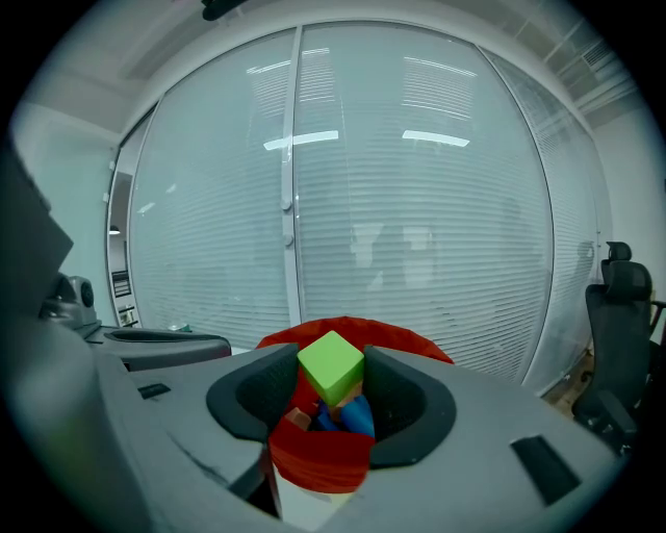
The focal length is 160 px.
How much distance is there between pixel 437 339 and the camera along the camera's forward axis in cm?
40.3

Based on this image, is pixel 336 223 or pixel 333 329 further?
pixel 336 223

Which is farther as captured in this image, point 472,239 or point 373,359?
point 472,239

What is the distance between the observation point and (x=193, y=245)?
44.9 centimetres

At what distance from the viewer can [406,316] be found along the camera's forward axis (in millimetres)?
406

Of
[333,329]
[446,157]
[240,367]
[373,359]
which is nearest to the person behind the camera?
[240,367]

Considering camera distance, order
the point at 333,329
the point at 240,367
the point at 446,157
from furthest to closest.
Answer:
the point at 446,157
the point at 333,329
the point at 240,367

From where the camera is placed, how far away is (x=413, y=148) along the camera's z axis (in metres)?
0.356

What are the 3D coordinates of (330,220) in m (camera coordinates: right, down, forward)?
(-0.010, -0.120, 0.400)

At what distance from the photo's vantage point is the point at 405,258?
39.1cm

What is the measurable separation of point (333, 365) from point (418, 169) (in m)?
0.487

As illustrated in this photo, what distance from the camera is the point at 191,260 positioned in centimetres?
45.5

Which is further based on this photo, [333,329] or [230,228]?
[230,228]

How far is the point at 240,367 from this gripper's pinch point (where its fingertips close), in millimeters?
59

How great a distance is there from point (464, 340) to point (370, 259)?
41.7 centimetres

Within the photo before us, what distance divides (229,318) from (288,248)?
0.329 meters

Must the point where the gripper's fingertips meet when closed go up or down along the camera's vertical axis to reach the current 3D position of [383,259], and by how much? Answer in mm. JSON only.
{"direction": "up", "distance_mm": 70}

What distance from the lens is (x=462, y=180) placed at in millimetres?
349

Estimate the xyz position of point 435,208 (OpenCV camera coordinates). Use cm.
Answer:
(27.3, -15.6, 36.9)

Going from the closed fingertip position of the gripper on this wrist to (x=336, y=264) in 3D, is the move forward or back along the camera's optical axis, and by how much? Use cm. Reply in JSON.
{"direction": "forward", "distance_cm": 30.4}

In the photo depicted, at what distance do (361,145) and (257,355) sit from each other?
501 millimetres

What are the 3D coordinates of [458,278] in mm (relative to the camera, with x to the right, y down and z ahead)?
(353, 35, 380)

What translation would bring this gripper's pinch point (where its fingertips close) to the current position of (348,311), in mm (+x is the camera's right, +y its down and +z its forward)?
(44, 72, 313)

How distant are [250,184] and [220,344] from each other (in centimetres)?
47.0

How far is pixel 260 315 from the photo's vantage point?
0.448 metres

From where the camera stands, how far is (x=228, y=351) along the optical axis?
10.3 cm

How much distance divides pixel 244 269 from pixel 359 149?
1.581ft
